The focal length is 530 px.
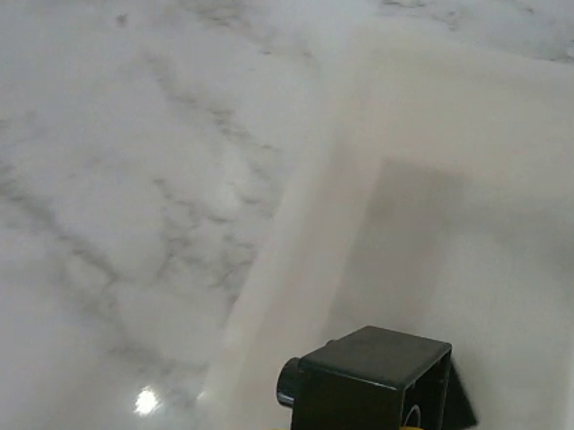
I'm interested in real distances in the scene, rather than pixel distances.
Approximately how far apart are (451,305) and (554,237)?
0.055 m

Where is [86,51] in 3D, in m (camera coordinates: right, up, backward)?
(-0.115, 0.094, -0.326)

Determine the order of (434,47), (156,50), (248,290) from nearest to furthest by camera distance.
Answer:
(248,290)
(434,47)
(156,50)

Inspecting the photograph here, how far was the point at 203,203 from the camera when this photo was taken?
27.0 centimetres

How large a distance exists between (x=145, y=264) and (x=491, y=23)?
0.213m

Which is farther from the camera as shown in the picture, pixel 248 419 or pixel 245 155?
pixel 245 155

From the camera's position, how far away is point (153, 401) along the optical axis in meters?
0.238

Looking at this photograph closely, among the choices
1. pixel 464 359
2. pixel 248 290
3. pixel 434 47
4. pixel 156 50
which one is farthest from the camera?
pixel 156 50

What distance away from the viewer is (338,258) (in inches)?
9.55

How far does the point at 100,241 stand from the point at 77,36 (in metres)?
0.134

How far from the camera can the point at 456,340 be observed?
0.216 m

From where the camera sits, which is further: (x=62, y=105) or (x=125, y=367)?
(x=62, y=105)

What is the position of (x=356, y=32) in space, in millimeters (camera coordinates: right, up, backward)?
(38, 97, -288)

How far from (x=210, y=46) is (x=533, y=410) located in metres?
0.247

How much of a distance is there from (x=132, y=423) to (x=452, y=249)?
16.3 cm

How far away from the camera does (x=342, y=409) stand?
0.083 metres

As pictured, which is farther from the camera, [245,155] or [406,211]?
[245,155]

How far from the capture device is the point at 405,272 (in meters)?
0.232

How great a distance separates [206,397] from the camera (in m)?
0.232

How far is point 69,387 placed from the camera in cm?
25.0

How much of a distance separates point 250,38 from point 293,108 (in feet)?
0.175

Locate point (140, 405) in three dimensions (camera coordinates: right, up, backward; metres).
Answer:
(-0.066, -0.086, -0.239)

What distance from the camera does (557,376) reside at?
0.200m
